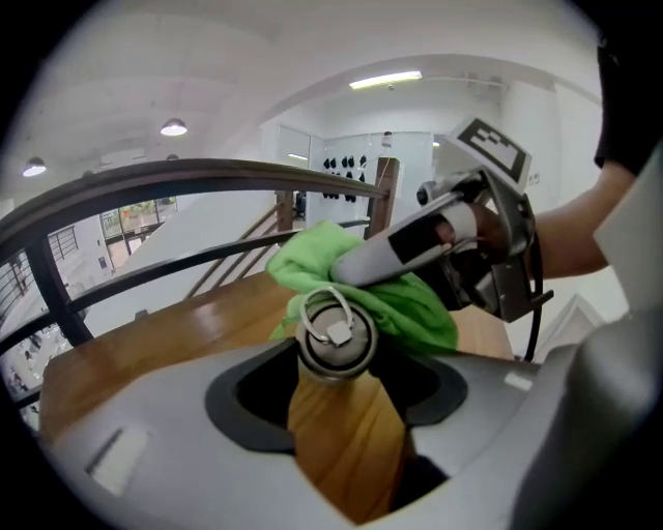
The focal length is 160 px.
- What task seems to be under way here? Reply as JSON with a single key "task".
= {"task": "handling a cloth next to a round-topped object with a ring loop, possibly to wipe it"}
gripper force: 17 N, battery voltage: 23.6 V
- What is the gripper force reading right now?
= The gripper force reading is 17 N.
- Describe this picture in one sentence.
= A fisheye view shows a gripper holding a round-topped object with a ring loop while a hand-held device presses a green cloth near it, beside a dark railing in a bright white interior.
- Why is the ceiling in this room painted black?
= The ceiling isn't black; it's white.
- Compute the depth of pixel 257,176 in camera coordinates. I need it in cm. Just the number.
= 36.8
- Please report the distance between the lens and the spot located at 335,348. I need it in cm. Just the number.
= 8.5
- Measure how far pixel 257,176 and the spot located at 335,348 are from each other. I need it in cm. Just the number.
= 45.7
